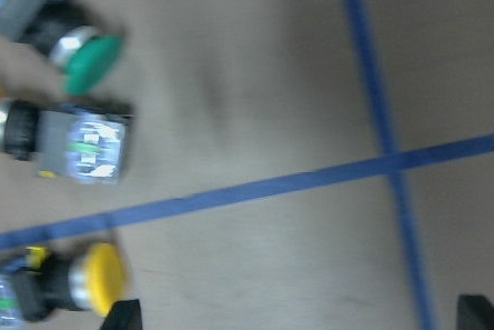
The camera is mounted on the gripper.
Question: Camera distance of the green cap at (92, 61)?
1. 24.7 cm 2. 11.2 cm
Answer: 1

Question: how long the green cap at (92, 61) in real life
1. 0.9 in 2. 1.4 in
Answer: 2

